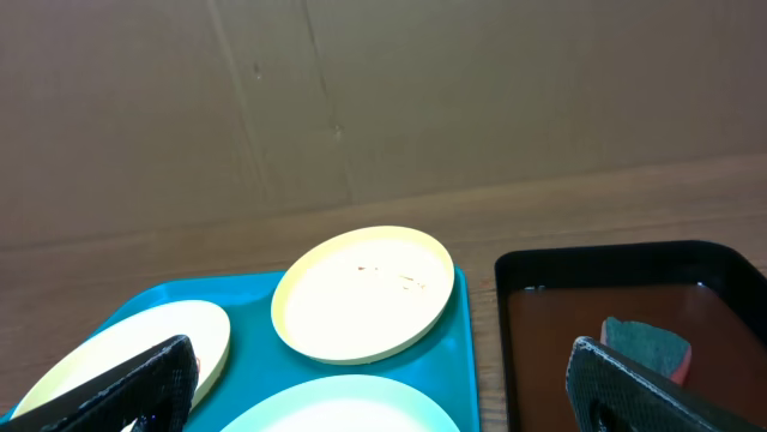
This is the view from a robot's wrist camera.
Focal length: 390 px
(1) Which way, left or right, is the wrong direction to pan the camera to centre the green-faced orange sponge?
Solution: Left
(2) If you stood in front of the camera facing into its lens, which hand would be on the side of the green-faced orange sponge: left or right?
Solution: Left
